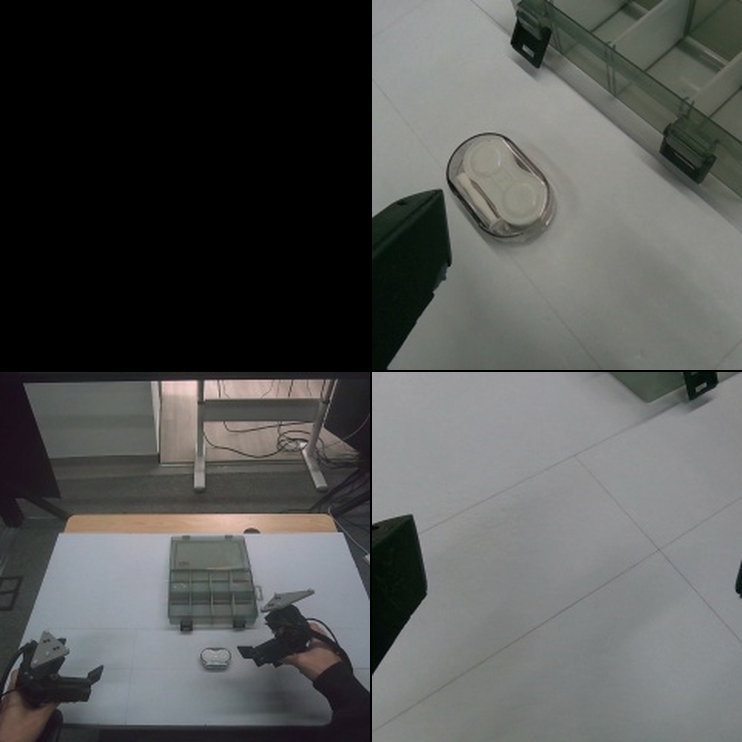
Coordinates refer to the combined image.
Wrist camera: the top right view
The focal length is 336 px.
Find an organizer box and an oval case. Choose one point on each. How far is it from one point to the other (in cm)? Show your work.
Organizer box: pixel (725, 70), depth ≈ 14.9 cm
Oval case: pixel (500, 187), depth ≈ 17.0 cm
Offset across the image ≈ 11.7 cm
Depth offset = 17.0 - 14.9 = 2.1 cm
Straight-line distance = sqrt(offset across the image^2 + depth offset^2) = sqrt(11.7^2 + 2.1^2) = 11.9 cm
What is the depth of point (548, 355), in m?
0.153
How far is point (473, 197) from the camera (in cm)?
17.0
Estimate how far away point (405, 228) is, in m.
0.071
